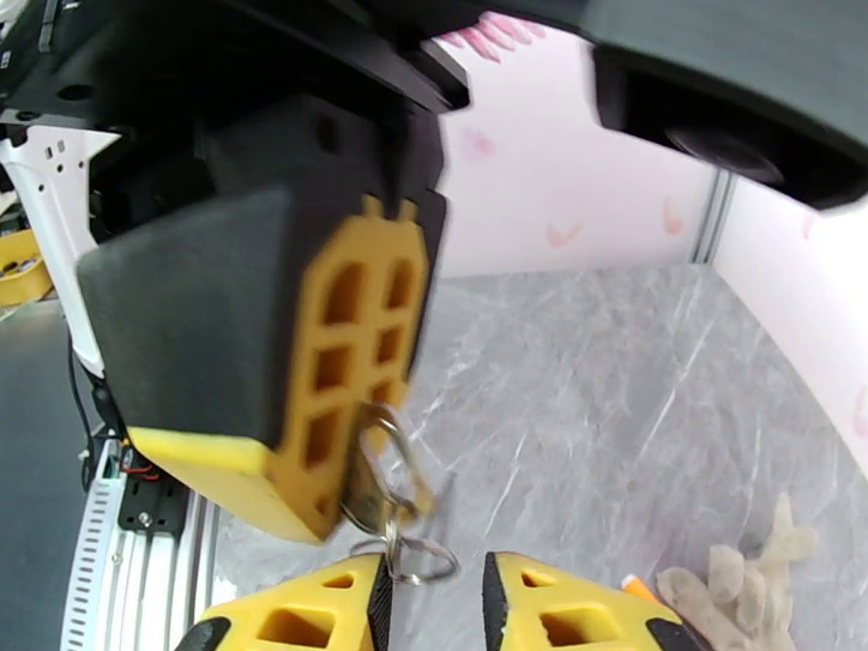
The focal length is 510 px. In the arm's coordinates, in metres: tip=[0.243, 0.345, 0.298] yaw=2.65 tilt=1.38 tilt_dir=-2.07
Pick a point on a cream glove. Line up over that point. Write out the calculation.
Cream glove: pixel (740, 612)
Spot straight below the gripper: below the image
Gap right in the image ≈ 0.257 m
Gap up in the image ≈ 0.043 m
Image right, in the arm's axes = (cos(yaw), sin(yaw)) = (cos(2.65), sin(2.65)) = (-0.882, 0.472)
Image up, in the arm's axes = (-sin(yaw), cos(yaw)) = (-0.472, -0.882)
Move = gap right · image right + gap up · image up = 0.257 · (-0.882, 0.472) + 0.043 · (-0.472, -0.882) = (-0.247, 0.083) m
Target = tip + move = (0.243, 0.345) + (-0.247, 0.083) = (-0.004, 0.428) m
Distance to move = √((-0.247)² + 0.083²) = 0.261 m
Lined up to begin with (within 0.02 m)? 0.261 ≥ 0.02, so no
